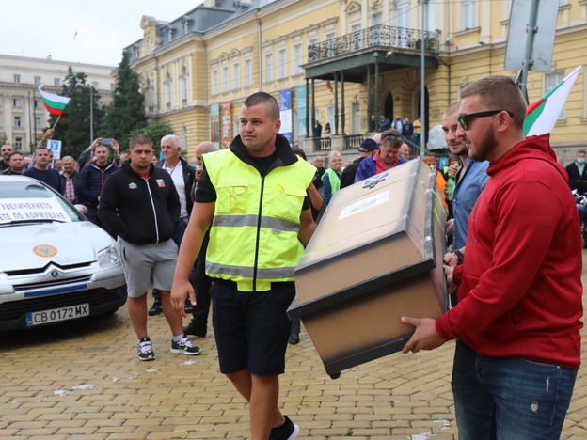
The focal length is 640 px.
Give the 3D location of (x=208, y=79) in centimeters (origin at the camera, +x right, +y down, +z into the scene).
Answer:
(-695, -1155, 5275)

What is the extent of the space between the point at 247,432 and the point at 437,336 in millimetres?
2423

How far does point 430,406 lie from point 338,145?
87.4ft

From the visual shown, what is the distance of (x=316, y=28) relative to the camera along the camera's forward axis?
3831cm

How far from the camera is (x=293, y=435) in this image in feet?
12.8

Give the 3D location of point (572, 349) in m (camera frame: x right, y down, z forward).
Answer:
(0.97, 0.45, 2.15)

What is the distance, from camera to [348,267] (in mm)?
2301

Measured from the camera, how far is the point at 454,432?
405 centimetres

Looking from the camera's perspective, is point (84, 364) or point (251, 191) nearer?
point (251, 191)

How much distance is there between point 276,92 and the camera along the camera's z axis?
42.7 m

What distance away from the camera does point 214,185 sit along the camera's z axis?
12.0 feet

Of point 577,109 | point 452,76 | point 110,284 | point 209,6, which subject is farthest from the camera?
point 209,6

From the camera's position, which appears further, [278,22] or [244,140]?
[278,22]

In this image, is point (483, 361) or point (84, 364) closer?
point (483, 361)

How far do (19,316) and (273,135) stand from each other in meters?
4.07

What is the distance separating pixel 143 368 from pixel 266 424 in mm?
2563

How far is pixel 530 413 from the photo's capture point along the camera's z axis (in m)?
2.14

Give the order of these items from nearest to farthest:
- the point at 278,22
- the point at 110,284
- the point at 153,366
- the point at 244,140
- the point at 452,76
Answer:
1. the point at 244,140
2. the point at 153,366
3. the point at 110,284
4. the point at 452,76
5. the point at 278,22

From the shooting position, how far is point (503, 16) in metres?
25.8

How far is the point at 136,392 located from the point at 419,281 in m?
3.61

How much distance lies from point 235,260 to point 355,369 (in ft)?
7.78

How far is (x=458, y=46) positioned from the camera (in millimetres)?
28384

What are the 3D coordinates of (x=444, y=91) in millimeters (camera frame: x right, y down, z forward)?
(7041, -5998, 29100)
